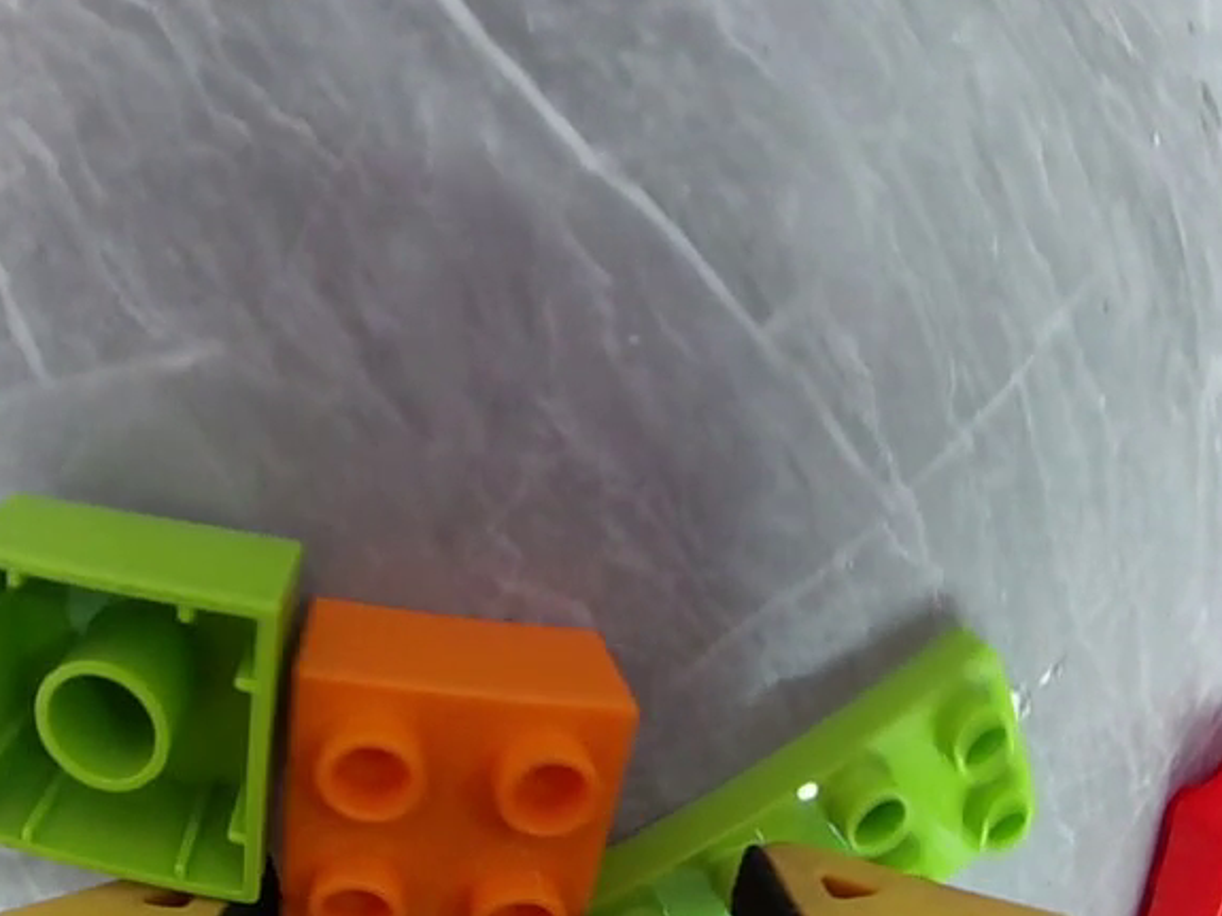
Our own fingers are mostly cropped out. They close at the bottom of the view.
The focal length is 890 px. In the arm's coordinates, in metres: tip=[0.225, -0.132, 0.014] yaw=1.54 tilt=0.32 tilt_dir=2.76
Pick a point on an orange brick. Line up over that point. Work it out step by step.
Orange brick: pixel (457, 749)
Where the gripper would land: (533, 884)
Gap right in the picture: about -0.009 m
Gap up in the picture: about 0.025 m
Picture right, in the arm's axes = (cos(yaw), sin(yaw)) = (cos(1.54), sin(1.54)) = (0.031, 1.000)
Picture up, in the arm's axes = (-sin(yaw), cos(yaw)) = (-1.000, 0.031)
Move = gap right * picture right + gap up * picture up = -0.009 * (0.031, 1.000) + 0.025 * (-1.000, 0.031) = (-0.025, -0.008) m
New position = tip + move = (0.225, -0.132) + (-0.025, -0.008) = (0.200, -0.140) m
Distance to move = sqrt((-0.025)^2 + (-0.008)^2) = 0.026 m
Lined up before the move (within 0.02 m)? 0.026 >= 0.02, so no
